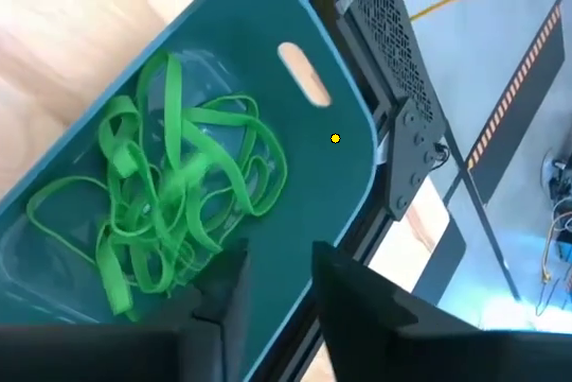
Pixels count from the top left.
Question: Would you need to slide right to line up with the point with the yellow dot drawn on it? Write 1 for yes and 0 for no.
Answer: 1

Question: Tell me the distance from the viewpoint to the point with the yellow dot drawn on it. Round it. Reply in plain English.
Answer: The point with the yellow dot drawn on it is at a depth of 0.16 meters.

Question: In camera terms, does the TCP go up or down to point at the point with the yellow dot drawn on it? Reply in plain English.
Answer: Going by the hand-eye camera, the hand must shift toward the point with the yellow dot drawn on it up.

